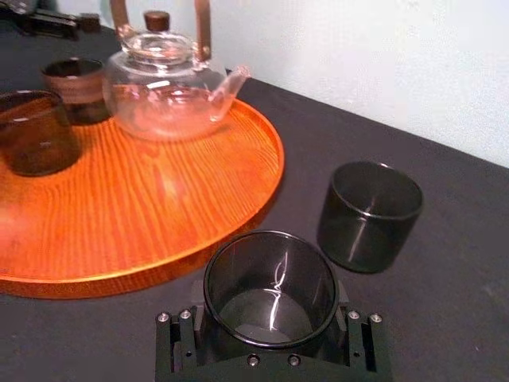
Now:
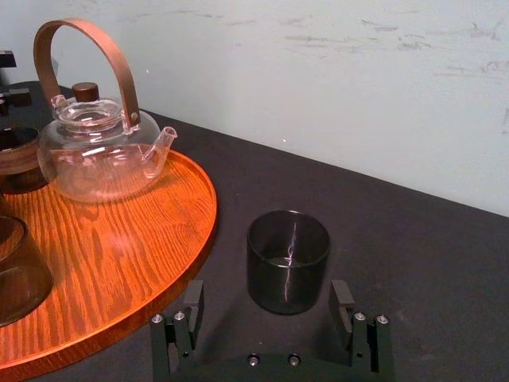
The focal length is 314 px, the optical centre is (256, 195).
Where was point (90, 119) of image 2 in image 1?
[159, 50]
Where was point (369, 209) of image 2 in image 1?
[446, 179]
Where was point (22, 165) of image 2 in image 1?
[87, 95]
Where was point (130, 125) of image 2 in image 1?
[200, 60]
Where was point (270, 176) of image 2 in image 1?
[335, 134]
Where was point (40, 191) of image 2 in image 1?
[102, 125]
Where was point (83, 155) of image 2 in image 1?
[148, 87]
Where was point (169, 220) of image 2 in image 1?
[231, 166]
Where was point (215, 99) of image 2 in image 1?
[279, 50]
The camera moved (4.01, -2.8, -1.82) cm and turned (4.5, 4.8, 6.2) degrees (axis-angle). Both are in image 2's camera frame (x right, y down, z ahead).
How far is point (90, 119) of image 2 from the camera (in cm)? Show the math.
Same point in image 1: (159, 50)
Lens distortion: small
Corrected for the turn = (159, 50) rotated by (-4.5, -4.8, -6.2) degrees = (119, 87)
Disparity in y = 87 - 119 = -32 px
Pixels from centre = 87 - 195 = -108 px
Depth = (focal length * move down - pixels from centre * move ahead) / disparity = (314 * (-2.8) - (-108) * (-1.82)) / (-32) = (-879.2 - 196.56) / (-32) = -1075.76 / (-32) = 33.6 cm
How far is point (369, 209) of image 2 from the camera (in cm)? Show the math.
Same point in image 1: (446, 179)
Lens distortion: small
Corrected for the turn = (446, 179) rotated by (-4.5, -4.8, -6.2) degrees = (410, 186)
Disparity in x = 410 - 369 = 41 px
Pixels from centre = 410 - 256 = 154 px
Depth = (focal length * move right - pixels from centre * move ahead) / disparity = (314 * 4.01 - 154 * (-1.82)) / 41 = (1259.14 - (-280.28)) / 41 = 1539.42 / 41 = 37.5 cm
